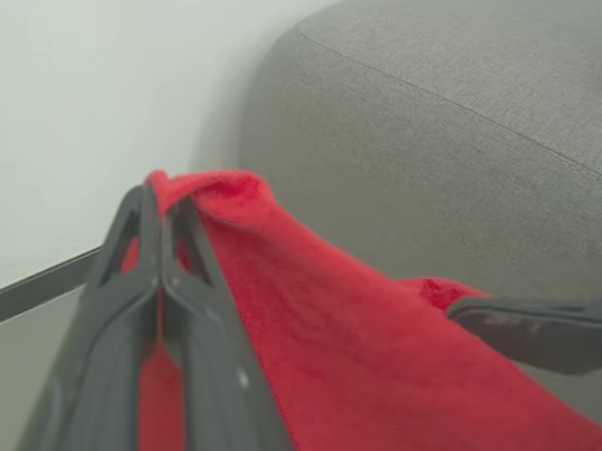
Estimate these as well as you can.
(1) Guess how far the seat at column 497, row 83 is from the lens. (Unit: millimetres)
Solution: Around 519 mm.
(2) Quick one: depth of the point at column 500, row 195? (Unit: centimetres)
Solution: It's 49.4 cm away.
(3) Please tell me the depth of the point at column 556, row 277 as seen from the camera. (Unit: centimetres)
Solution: Approximately 48.2 cm.
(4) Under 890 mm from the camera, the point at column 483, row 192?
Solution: yes
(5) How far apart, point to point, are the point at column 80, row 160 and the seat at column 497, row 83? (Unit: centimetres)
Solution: I'd say 42.2 cm.
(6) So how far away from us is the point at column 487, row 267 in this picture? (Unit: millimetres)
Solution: The depth is 518 mm.
